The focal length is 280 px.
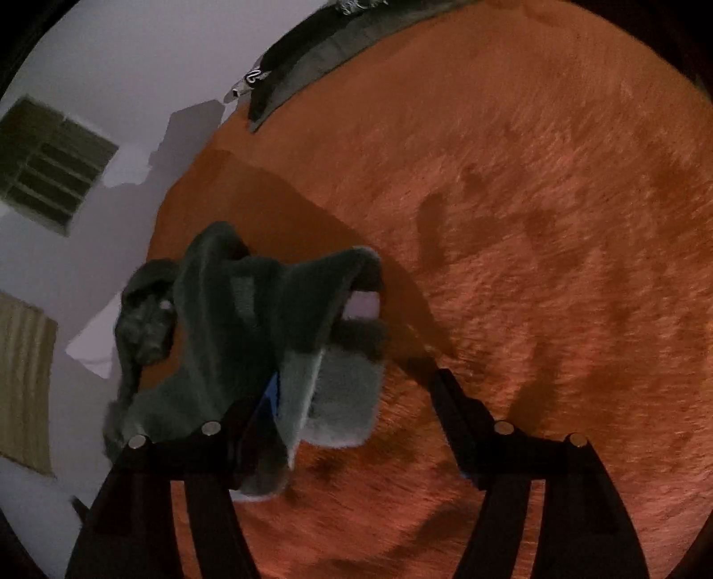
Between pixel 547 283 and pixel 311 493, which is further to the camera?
pixel 311 493

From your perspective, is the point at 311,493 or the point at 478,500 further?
the point at 311,493

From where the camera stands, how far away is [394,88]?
0.708 feet

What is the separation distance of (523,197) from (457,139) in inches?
2.67

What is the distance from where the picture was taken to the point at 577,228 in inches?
4.07

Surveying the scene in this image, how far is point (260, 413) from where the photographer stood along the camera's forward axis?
0.092 metres

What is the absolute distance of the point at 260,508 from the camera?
0.173m

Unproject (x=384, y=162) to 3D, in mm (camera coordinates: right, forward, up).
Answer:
(23, 193, 106)

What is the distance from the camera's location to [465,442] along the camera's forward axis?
0.072m

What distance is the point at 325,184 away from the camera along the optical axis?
230 mm

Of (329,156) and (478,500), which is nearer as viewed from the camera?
(478,500)

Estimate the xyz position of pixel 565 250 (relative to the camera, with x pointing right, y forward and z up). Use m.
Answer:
(0.106, 0.107, 0.025)

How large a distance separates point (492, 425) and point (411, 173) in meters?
0.164

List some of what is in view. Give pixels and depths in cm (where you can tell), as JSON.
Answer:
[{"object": "orange blanket", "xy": [534, 222], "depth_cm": 11.9}, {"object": "dark green garment", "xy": [250, 321]}, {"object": "pale wall", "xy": [111, 67]}]

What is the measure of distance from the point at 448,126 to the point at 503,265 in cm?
11.8

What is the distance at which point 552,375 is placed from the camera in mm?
99

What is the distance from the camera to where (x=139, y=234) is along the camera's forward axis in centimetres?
87.3

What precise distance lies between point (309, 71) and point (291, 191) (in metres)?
0.291
